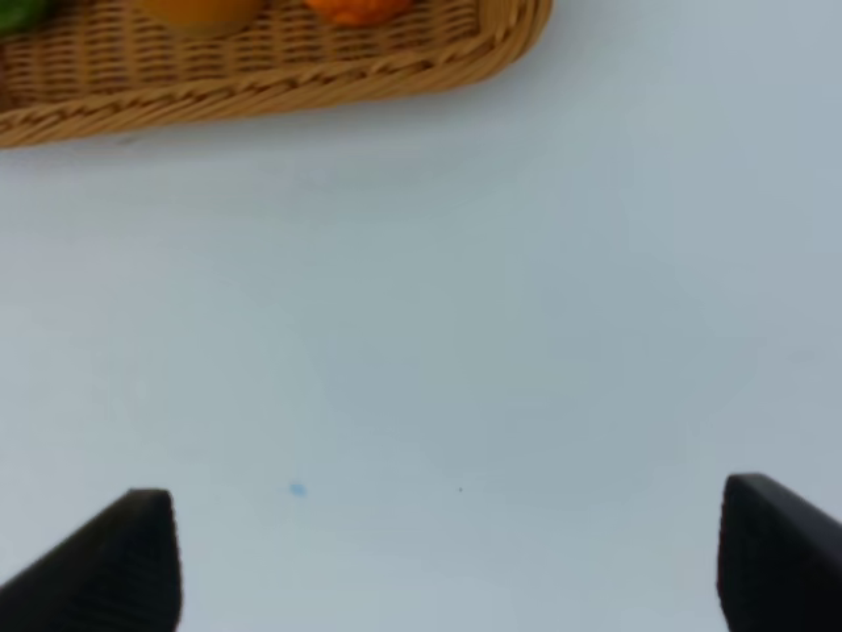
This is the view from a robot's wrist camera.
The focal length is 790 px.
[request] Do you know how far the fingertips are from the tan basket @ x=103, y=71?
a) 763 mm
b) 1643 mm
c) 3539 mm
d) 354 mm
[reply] d
